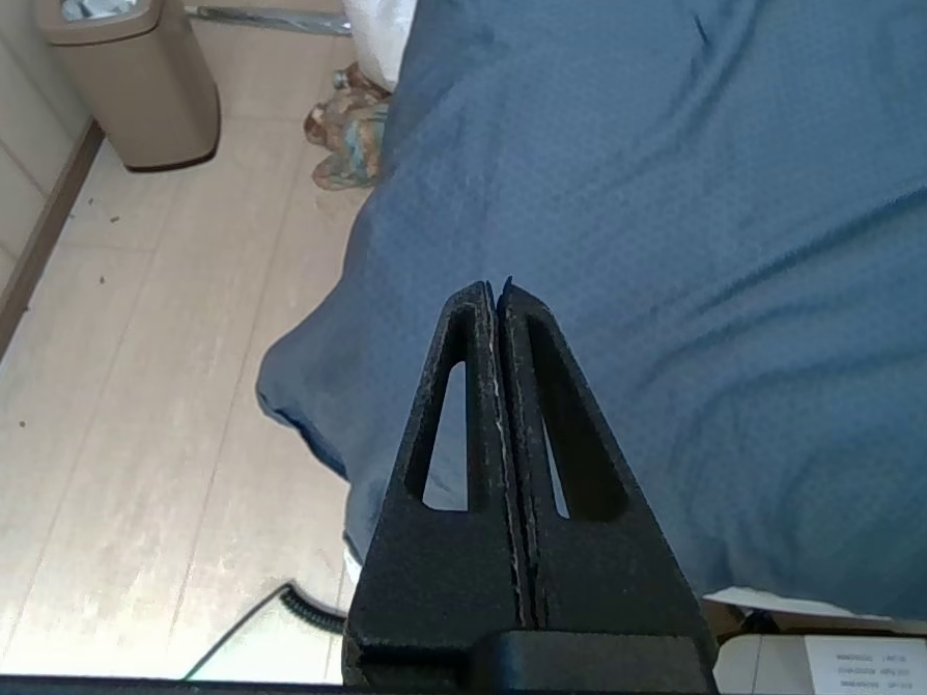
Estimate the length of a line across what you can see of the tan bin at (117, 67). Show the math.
Physical size ~ 21.8 cm
Endpoints: (76, 84), (194, 38)
Size in the image = sqrt((194 - 76)**2 + (84 - 38)**2) = 127 px
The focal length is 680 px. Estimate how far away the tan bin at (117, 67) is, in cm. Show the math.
Distance = focal length * physical size / size in the image = 680 * 21.8 / 127 = 116.7 cm
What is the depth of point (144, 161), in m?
1.352
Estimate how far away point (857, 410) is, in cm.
35.2
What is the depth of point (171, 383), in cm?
117.5
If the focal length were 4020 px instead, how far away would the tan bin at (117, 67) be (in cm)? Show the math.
Distance = focal length * physical size / size in the image = 4020 * 21.8 / 127 = 690.0 cm
